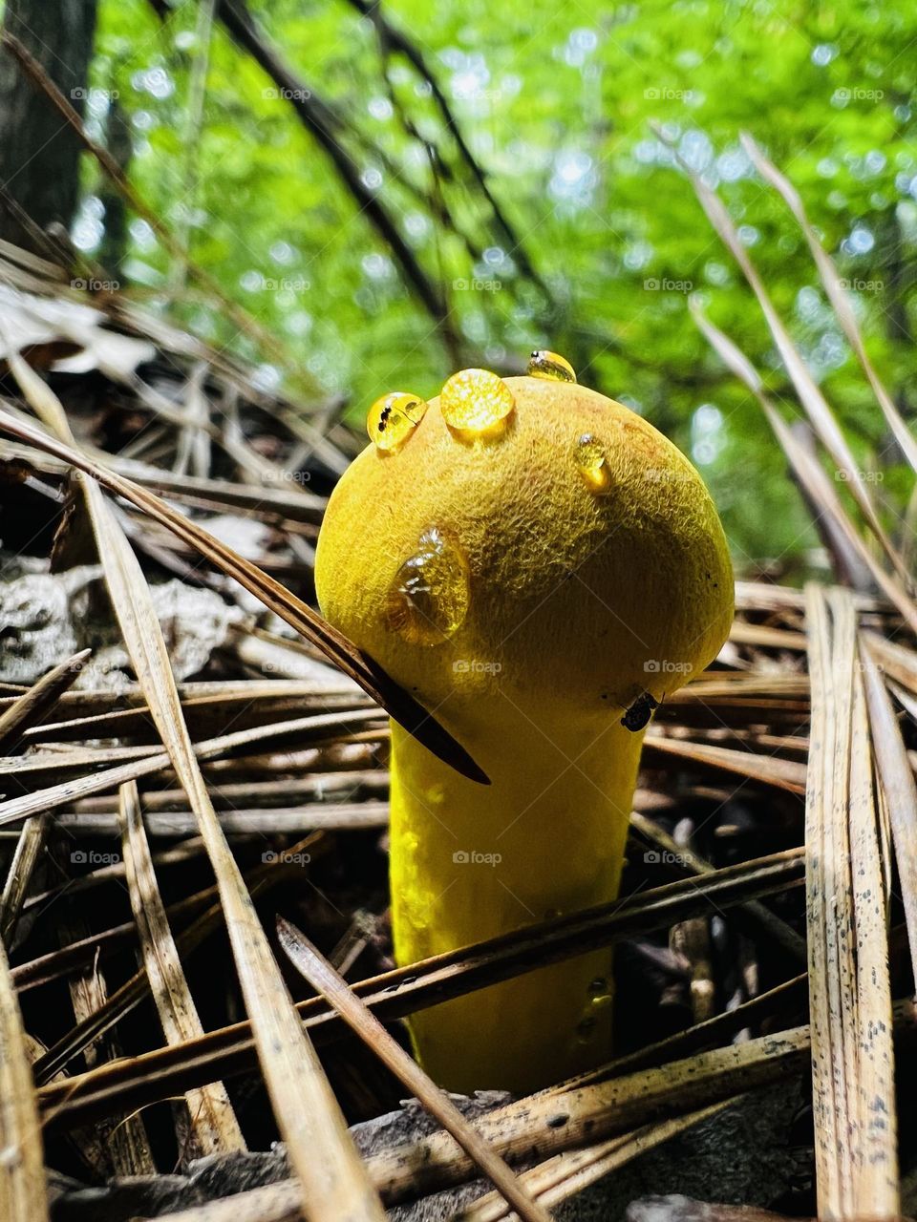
> the mushroom cap broader than 10 mm
Write 1 for yes and 0 for no.
1
> What's the span of the mushroom stem along its longest direction?
around 23 mm
> Quick question, how long is the yellow mushroom?
About 39 mm, I think.
> Grasp planning: width of the yellow mushroom?
It's about 20 mm across.
